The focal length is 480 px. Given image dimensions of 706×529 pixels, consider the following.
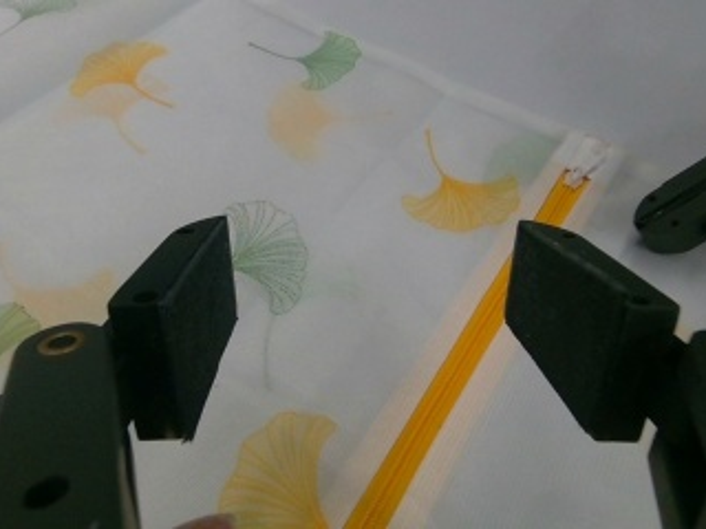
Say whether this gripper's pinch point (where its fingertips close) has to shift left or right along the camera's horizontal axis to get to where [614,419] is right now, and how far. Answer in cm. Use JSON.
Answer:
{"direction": "right", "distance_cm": 4.3}

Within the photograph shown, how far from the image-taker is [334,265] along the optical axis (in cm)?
18.9

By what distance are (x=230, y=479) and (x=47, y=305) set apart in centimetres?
9.6

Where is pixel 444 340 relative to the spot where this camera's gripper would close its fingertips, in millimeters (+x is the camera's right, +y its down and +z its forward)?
(31, 32, 67)

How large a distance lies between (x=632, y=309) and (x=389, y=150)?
165 mm

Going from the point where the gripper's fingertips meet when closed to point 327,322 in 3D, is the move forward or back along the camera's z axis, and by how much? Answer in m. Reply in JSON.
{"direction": "forward", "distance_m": 0.067}

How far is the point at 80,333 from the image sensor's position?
0.241 ft

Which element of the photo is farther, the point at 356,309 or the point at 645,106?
the point at 645,106

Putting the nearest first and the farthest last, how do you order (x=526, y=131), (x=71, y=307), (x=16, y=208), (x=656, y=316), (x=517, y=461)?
(x=656, y=316) → (x=517, y=461) → (x=71, y=307) → (x=16, y=208) → (x=526, y=131)

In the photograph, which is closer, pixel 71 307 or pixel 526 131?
pixel 71 307

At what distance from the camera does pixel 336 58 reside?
26.6cm

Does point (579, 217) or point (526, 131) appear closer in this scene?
point (579, 217)

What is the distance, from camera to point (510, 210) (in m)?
0.212

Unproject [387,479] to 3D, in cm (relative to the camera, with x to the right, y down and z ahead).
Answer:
(1.0, 6.6, 14.7)

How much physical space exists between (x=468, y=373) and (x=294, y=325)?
0.210 ft

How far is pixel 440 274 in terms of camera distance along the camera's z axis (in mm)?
191

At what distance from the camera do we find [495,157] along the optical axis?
23.0 cm

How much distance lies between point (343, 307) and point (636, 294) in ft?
0.370

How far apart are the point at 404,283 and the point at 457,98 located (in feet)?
0.393

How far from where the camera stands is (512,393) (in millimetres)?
166

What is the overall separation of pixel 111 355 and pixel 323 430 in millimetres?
95

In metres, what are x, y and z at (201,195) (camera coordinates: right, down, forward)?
(-0.066, -0.030, 0.206)

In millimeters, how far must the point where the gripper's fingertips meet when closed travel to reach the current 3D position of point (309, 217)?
98

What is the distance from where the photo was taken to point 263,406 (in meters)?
0.156

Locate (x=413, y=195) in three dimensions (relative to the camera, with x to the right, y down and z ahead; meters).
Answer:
(0.027, -0.031, 0.213)

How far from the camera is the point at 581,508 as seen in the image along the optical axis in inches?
5.81

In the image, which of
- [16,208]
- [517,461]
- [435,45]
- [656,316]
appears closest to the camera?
[656,316]
